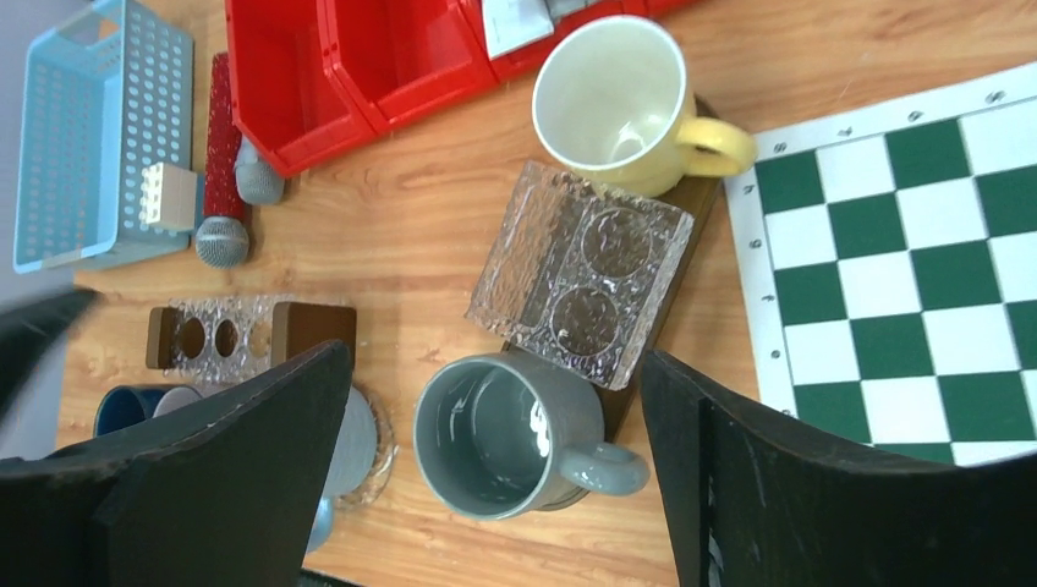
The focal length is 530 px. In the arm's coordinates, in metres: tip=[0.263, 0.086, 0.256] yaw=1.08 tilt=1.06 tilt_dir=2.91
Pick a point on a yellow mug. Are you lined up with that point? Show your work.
Yellow mug: at (620, 129)
Spot straight below the gripper: (617, 355)
Error right in the picture ≈ -0.008 m
Error up in the picture ≈ 0.152 m
Picture right, in the arm's axes = (cos(yaw), sin(yaw)) = (cos(1.08), sin(1.08)) = (0.471, 0.882)
Picture up, in the arm's axes = (-sin(yaw), cos(yaw)) = (-0.882, 0.471)
Move = error right · picture right + error up · picture up = -0.008 · (0.471, 0.882) + 0.152 · (-0.882, 0.471) = (-0.138, 0.065) m
Target = tip + move = (0.263, 0.086) + (-0.138, 0.065) = (0.125, 0.151) m
Length of the move = √((-0.138)² + 0.065²) = 0.153 m
Lined up (within 0.02 m)? 0.153 ≥ 0.02, so no
